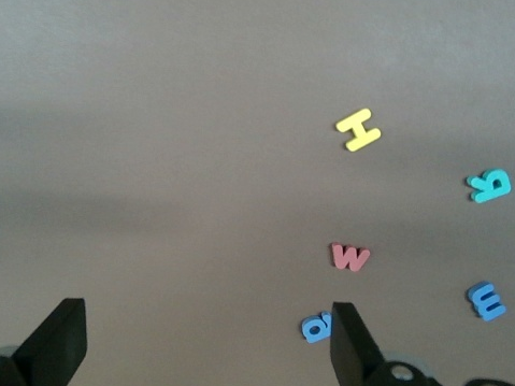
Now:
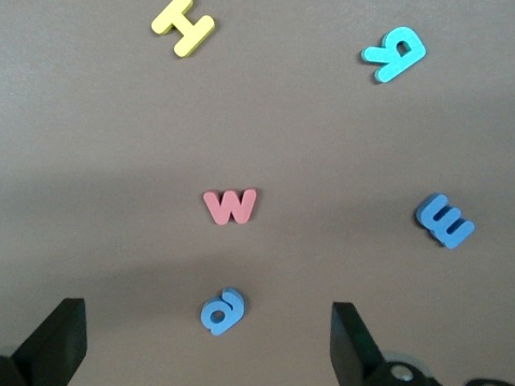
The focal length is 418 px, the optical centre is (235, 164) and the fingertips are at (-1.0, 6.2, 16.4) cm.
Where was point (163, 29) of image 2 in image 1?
[344, 129]
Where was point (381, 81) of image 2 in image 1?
[475, 200]
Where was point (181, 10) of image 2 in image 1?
[361, 120]
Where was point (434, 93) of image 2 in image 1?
[507, 217]
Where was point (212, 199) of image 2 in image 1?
[338, 249]
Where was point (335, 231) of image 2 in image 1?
[412, 291]
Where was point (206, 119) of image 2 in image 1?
[352, 195]
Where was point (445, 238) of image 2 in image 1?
[483, 313]
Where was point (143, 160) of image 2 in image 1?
[299, 211]
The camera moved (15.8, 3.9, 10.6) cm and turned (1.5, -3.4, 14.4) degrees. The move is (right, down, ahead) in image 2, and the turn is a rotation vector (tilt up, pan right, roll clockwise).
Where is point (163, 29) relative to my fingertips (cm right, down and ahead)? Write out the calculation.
Match in image 1: (344, 129)
Lens distortion: small
With the camera's turn undone = (344, 129) rotated by (-1.5, 3.4, -14.4) degrees = (359, 110)
Disparity in x = 359 − 163 = 196 px
Pixels from centre = 359 − 235 = 124 px
Depth = (focal length × move right − pixels from centre × move ahead) / disparity = (418 × 15.8 − 124 × 10.6) / 196 = (6604.4 − 1314.4) / 196 = 5290 / 196 = 27.0 cm
Right of the camera = (x − centre x) × depth / focal length = (163 − 235) × 27.0 / 418 = -4.7 cm
Down from the camera = (y − centre y) × depth / focal length = (29 − 164) × 27.0 / 418 = -8.7 cm
From the fingertips = (right, down, depth) − fingertips = (-4.7, -8.7, 27.0) − (-1.0, 6.2, 16.4) = (-3.7, -14.9, 10.6) cm
Between the fingers? no
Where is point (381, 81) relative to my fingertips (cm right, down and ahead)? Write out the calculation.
Match in image 1: (475, 200)
Lens distortion: small
With the camera's turn undone = (475, 200) rotated by (-1.5, 3.4, -14.4) degrees = (512, 146)
Disparity in x = 512 − 381 = 131 px
Pixels from centre = 512 − 235 = 277 px
Depth = (focal length × move right − pixels from centre × move ahead) / disparity = (418 × 15.8 − 277 × 10.6) / 131 = (6604.4 − 2936.2) / 131 = 3668.2 / 131 = 28.0 cm
Right of the camera = (x − centre x) × depth / focal length = (381 − 235) × 28.0 / 418 = 9.8 cm
Down from the camera = (y − centre y) × depth / focal length = (81 − 164) × 28.0 / 418 = -5.6 cm
From the fingertips = (right, down, depth) − fingertips = (9.8, -5.6, 28.0) − (-1.0, 6.2, 16.4) = (10.8, -11.8, 11.6) cm
Between the fingers? no
